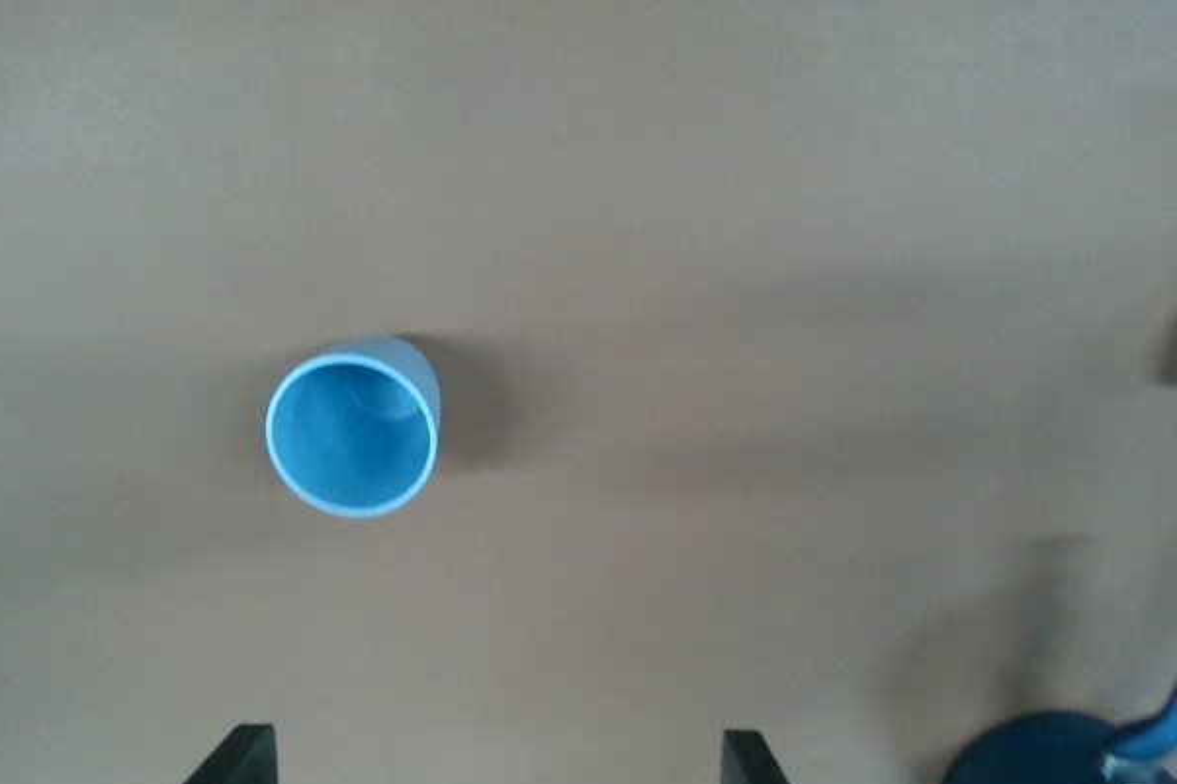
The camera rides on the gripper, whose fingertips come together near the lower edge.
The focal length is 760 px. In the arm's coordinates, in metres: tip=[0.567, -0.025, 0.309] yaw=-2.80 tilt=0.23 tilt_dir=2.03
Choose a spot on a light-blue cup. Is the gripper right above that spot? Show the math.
Light-blue cup: pixel (352, 415)
Going straight down, the gripper lands at: (517, 395)
Gap right in the picture ≈ -0.098 m
Gap up in the picture ≈ -0.008 m
Picture right, in the arm's axes = (cos(yaw), sin(yaw)) = (cos(-2.80), sin(-2.80)) = (-0.942, -0.335)
Picture up, in the arm's axes = (-sin(yaw), cos(yaw)) = (0.335, -0.942)
Move = gap right × picture right + gap up × picture up = -0.098 × (-0.942, -0.335) + (-0.008) × (0.335, -0.942) = (0.090, 0.040) m
Goal = tip + move = (0.567, -0.025) + (0.090, 0.040) = (0.657, 0.015) m
Distance to move = √(0.090² + 0.040²) = 0.098 m
Lined up (within 0.02 m)? 0.098 ≥ 0.02, so no
